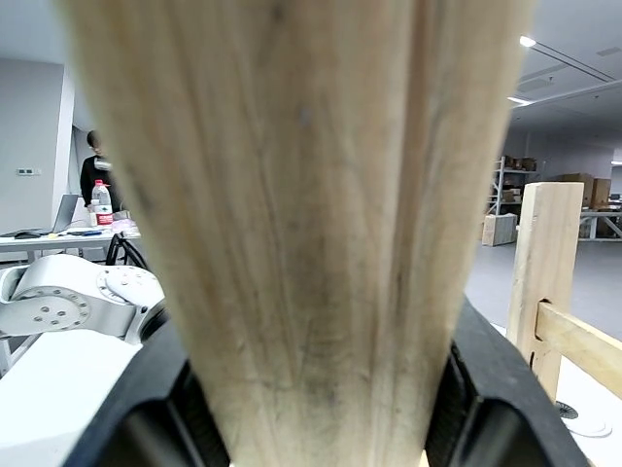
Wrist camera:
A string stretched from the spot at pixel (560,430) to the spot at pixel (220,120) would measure 7 cm.
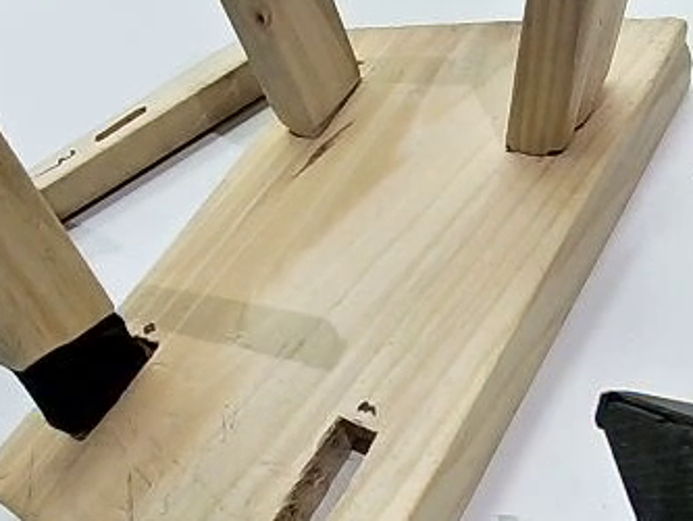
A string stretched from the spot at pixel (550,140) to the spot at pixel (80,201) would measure 23 cm.
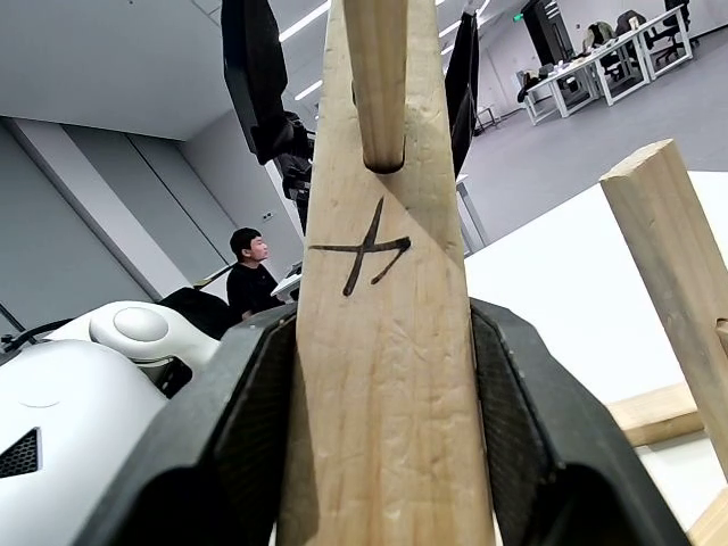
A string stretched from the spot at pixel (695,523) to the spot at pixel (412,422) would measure 26 cm.
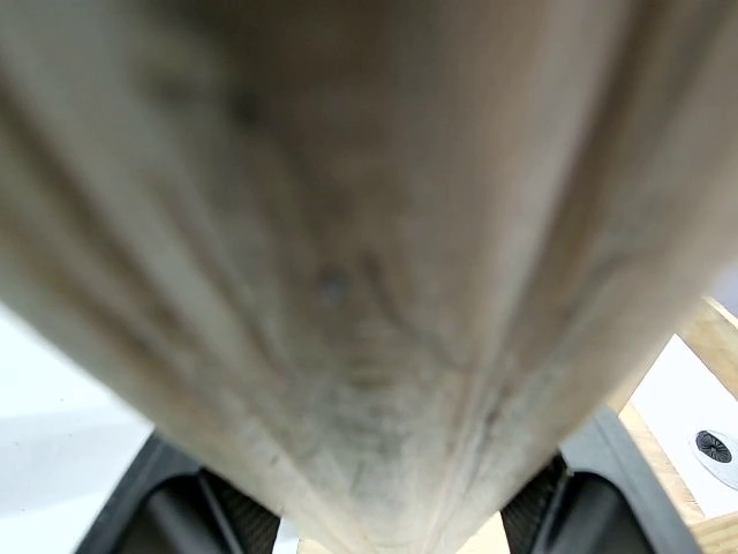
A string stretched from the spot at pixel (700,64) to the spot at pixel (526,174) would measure 2 cm.
